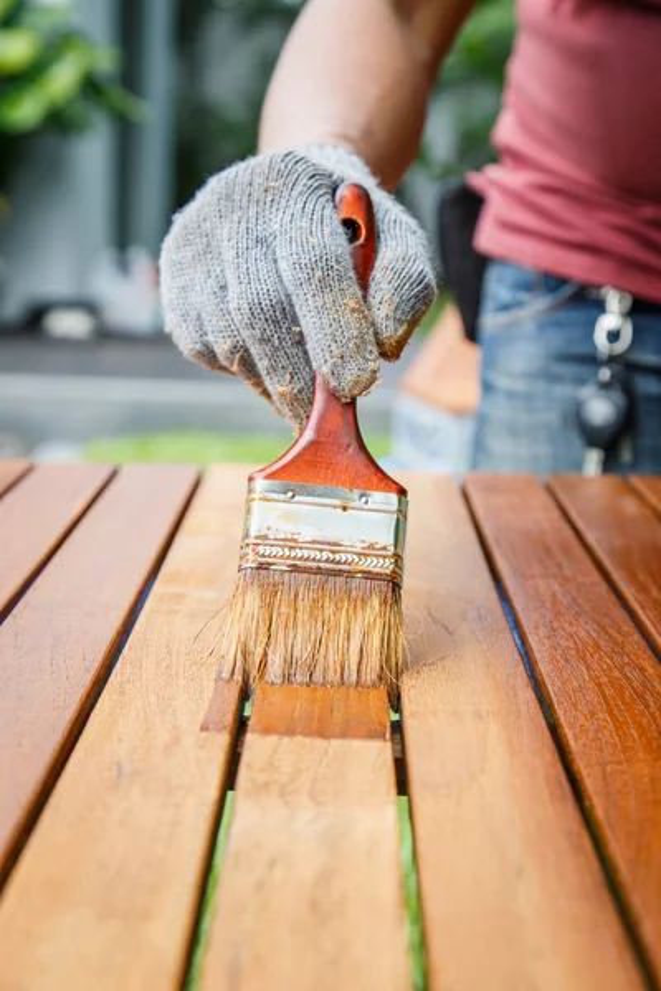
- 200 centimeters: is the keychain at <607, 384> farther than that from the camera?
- no
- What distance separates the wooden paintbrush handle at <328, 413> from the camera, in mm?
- 784 millimeters
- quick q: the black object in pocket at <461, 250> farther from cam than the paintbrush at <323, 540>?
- yes
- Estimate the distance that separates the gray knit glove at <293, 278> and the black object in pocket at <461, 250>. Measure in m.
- 0.529 meters
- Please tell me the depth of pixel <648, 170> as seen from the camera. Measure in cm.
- 111.1 centimeters
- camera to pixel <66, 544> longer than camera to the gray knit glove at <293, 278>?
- yes
